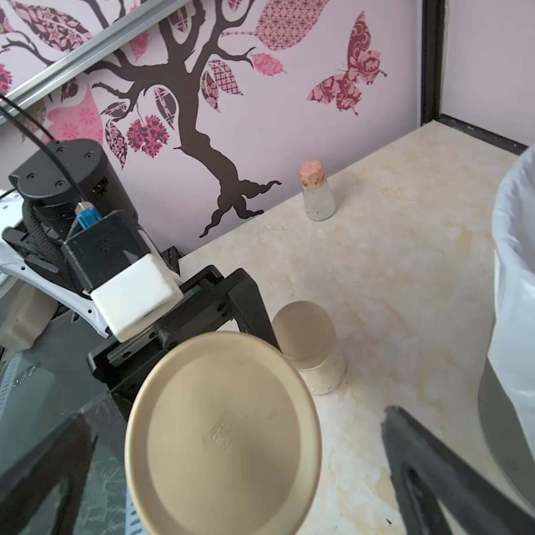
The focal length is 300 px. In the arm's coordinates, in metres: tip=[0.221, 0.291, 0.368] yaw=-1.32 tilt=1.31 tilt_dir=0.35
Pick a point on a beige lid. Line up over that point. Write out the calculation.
Beige lid: at (222, 435)
Going straight down, the gripper lands at: (271, 465)
Offset right in the image ≈ -0.018 m
Offset up in the image ≈ 0.009 m
Image right, in the arm's axes = (cos(yaw), sin(yaw)) = (cos(-1.32), sin(-1.32)) = (0.248, -0.969)
Image up, in the arm's axes = (-sin(yaw), cos(yaw)) = (0.969, 0.248)
Move = offset right × image right + offset up × image up = -0.018 × (0.248, -0.969) + 0.009 × (0.969, 0.248) = (0.004, 0.020) m
New position = tip + move = (0.221, 0.291) + (0.004, 0.020) = (0.225, 0.311) m
Length of the move = √(0.004² + 0.020²) = 0.02040 m
Lined up before the move (within 0.02 m)? 0.02040 ≥ 0.02, so no
